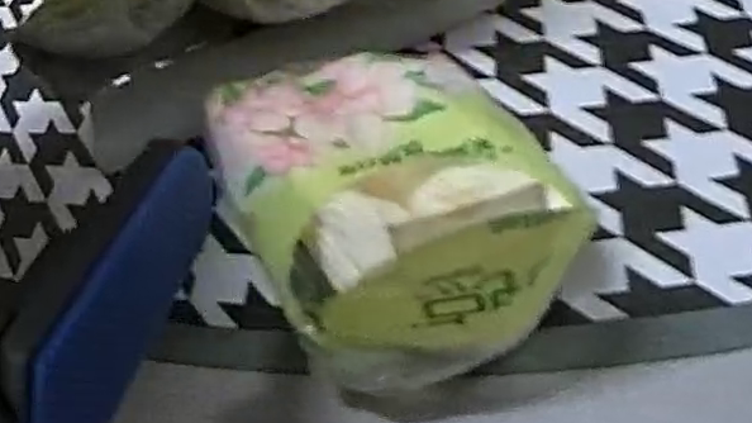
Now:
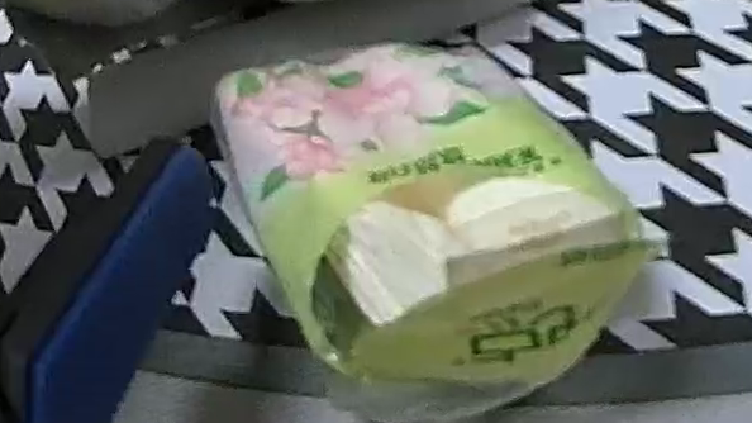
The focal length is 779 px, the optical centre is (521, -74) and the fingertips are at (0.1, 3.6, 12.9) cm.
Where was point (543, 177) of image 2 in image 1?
[495, 164]
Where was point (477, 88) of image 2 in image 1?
[438, 88]
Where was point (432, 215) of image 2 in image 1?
[395, 201]
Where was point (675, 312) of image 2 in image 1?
[628, 285]
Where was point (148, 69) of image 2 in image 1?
[146, 89]
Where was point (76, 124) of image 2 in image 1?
[82, 144]
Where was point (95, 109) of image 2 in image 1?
[98, 129]
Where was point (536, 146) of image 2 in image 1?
[489, 136]
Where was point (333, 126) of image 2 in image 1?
[308, 128]
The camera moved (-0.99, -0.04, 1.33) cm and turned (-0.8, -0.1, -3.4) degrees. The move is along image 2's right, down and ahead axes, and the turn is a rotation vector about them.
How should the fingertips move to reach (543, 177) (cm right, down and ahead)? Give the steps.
Match in image 1: (495, 164)
Lens distortion: small
Corrected for the turn = (495, 164) rotated by (0.8, 0.1, 3.4) degrees = (483, 150)
Parallax in x = 483 − 543 = -60 px
Pixels from centre = 483 − 521 = -38 px
Depth = (focal length × move right − pixels from centre × move ahead) ÷ parallax = (779 × (-0.99) − (-38) × 1.33) ÷ (-60) = (-771.21 − (-50.54)) ÷ (-60) = -720.67 ÷ (-60) = 12.0 cm
Right of the camera = (x − centre x) × depth ÷ focal length = (543 − 521) × 12.0 ÷ 779 = 0.3 cm
Down from the camera = (y − centre y) × depth ÷ focal length = (177 − (-74)) × 12.0 ÷ 779 = 3.9 cm
Offset = (right, down, depth) − fingertips = (0.3, 3.9, 12.0) − (0.1, 3.6, 12.9) = (0.2, 0.3, -0.9) cm
If I closed now, would that point be between the fingertips? yes
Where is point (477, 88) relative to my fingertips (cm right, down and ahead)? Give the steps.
Match in image 1: (438, 88)
Lens distortion: small
Corrected for the turn = (438, 88) rotated by (0.8, 0.1, 3.4) degrees = (430, 72)
Parallax in x = 430 − 477 = -47 px
Pixels from centre = 430 − 521 = -91 px
Depth = (focal length × move right − pixels from centre × move ahead) ÷ parallax = (779 × (-0.99) − (-91) × 1.33) ÷ (-47) = (-771.21 − (-121.03)) ÷ (-47) = -650.18 ÷ (-47) = 13.8 cm
Right of the camera = (x − centre x) × depth ÷ focal length = (477 − 521) × 13.8 ÷ 779 = -0.8 cm
Down from the camera = (y − centre y) × depth ÷ focal length = (88 − (-74)) × 13.8 ÷ 779 = 2.9 cm
Offset = (right, down, depth) − fingertips = (-0.8, 2.9, 13.8) − (0.1, 3.6, 12.9) = (-0.9, -0.7, 0.9) cm
If I closed now, would that point be between the fingertips? maybe
